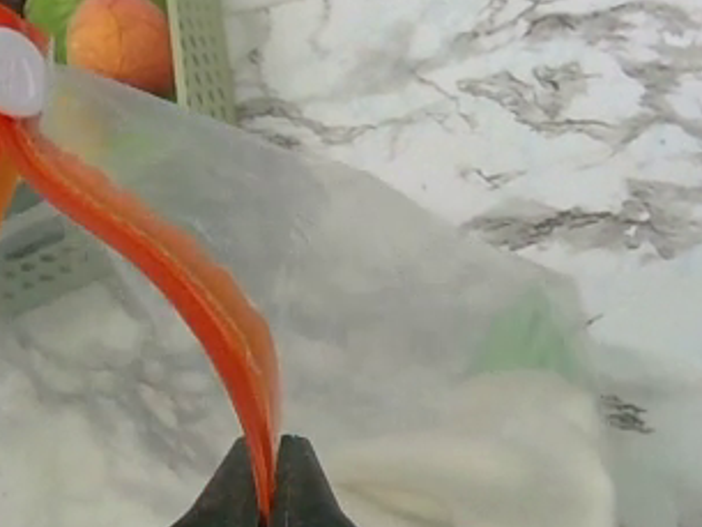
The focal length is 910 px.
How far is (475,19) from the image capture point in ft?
1.725

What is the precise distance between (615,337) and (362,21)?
0.861ft

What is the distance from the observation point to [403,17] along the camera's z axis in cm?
54.8

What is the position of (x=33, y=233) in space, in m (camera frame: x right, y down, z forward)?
(-0.174, -0.016, 0.491)

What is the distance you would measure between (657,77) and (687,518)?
218 mm

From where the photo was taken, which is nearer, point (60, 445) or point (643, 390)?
point (643, 390)

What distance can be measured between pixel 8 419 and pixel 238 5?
0.309 m

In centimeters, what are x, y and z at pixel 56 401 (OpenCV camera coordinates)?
(-17.5, 8.2, 52.3)

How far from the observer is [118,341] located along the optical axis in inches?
20.65

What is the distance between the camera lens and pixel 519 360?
405mm

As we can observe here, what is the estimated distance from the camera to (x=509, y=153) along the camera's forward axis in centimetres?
47.4

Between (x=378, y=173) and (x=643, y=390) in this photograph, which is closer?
(x=643, y=390)

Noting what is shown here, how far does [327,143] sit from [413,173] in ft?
0.203

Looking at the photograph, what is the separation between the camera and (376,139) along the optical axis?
0.515 meters

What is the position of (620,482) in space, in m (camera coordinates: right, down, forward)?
(0.112, 0.091, 0.375)

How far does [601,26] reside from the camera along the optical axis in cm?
48.7

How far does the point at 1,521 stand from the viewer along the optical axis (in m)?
0.499

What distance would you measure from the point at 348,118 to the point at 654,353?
0.739 feet

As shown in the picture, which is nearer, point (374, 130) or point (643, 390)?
point (643, 390)

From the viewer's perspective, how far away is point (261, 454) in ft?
0.414
